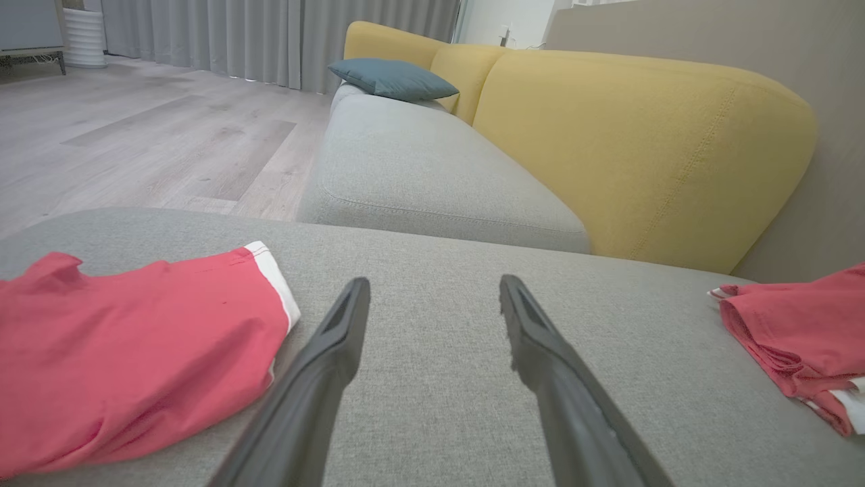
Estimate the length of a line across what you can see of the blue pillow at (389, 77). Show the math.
True span ≈ 64.1 cm
Edges: (330, 65), (457, 92)
Span in pixels = sqrt((457 - 330)^2 + (92 - 65)^2) = 130 px
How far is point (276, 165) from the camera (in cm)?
143.5
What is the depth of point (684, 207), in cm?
58.0
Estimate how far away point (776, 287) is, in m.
0.335
